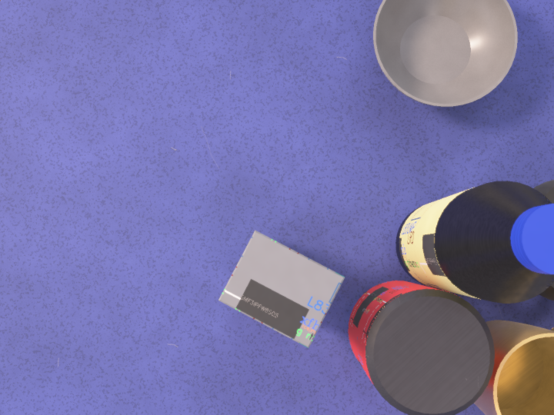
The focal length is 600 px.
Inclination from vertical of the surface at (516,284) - 25°
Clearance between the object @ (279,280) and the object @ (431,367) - 0.028m
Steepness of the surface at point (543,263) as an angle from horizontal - 0°
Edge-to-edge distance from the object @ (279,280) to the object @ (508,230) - 0.052m
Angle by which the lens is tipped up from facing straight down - 4°
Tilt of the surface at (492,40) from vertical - 44°
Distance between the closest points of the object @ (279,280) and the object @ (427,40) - 0.136m
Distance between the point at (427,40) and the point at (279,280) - 0.243m
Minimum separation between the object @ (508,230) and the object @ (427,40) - 0.066m
